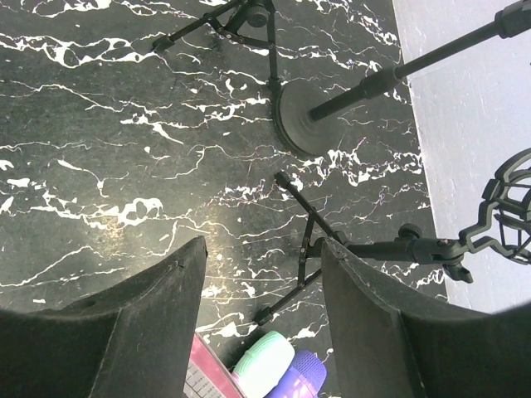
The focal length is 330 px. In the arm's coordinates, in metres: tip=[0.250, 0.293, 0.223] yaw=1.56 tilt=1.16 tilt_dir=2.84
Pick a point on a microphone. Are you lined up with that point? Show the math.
Microphone: pixel (264, 362)
Where the gripper would land if lowered straight down: (146, 257)
Gap right in the picture ≈ 0.119 m
Gap up in the picture ≈ -0.106 m
Picture right, in the arm's axes = (cos(yaw), sin(yaw)) = (cos(1.56), sin(1.56)) = (0.011, 1.000)
Picture up, in the arm's axes = (-sin(yaw), cos(yaw)) = (-1.000, 0.011)
Move = gap right * picture right + gap up * picture up = 0.119 * (0.011, 1.000) + (-0.106) * (-1.000, 0.011) = (0.107, 0.118) m
Goal = tip + move = (0.250, 0.293) + (0.107, 0.118) = (0.357, 0.411) m
Distance to move = sqrt(0.107^2 + 0.118^2) = 0.159 m
Lined up (within 0.02 m)? 0.159 >= 0.02, so no
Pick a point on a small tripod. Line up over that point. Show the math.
Small tripod: pixel (264, 16)
Where the gripper would land if lowered straight down: (146, 257)
Gap right in the picture ≈ 0.068 m
Gap up in the picture ≈ 0.234 m
Picture right, in the arm's axes = (cos(yaw), sin(yaw)) = (cos(1.56), sin(1.56)) = (0.011, 1.000)
Picture up, in the arm's axes = (-sin(yaw), cos(yaw)) = (-1.000, 0.011)
Move = gap right * picture right + gap up * picture up = 0.068 * (0.011, 1.000) + 0.234 * (-1.000, 0.011) = (-0.233, 0.071) m
Goal = tip + move = (0.250, 0.293) + (-0.233, 0.071) = (0.017, 0.364) m
Distance to move = sqrt((-0.233)^2 + 0.071^2) = 0.244 m
Already lined up (within 0.02 m)? 0.244 >= 0.02, so no
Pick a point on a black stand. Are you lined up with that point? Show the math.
Black stand: pixel (303, 130)
Where the gripper would land if lowered straight down: (146, 257)
Gap right in the picture ≈ 0.181 m
Gap up in the picture ≈ 0.170 m
Picture right, in the arm's axes = (cos(yaw), sin(yaw)) = (cos(1.56), sin(1.56)) = (0.011, 1.000)
Picture up, in the arm's axes = (-sin(yaw), cos(yaw)) = (-1.000, 0.011)
Move = gap right * picture right + gap up * picture up = 0.181 * (0.011, 1.000) + 0.170 * (-1.000, 0.011) = (-0.168, 0.183) m
Goal = tip + move = (0.250, 0.293) + (-0.168, 0.183) = (0.082, 0.476) m
Distance to move = sqrt((-0.168)^2 + 0.183^2) = 0.248 m
Lined up (within 0.02 m)? 0.248 >= 0.02, so no
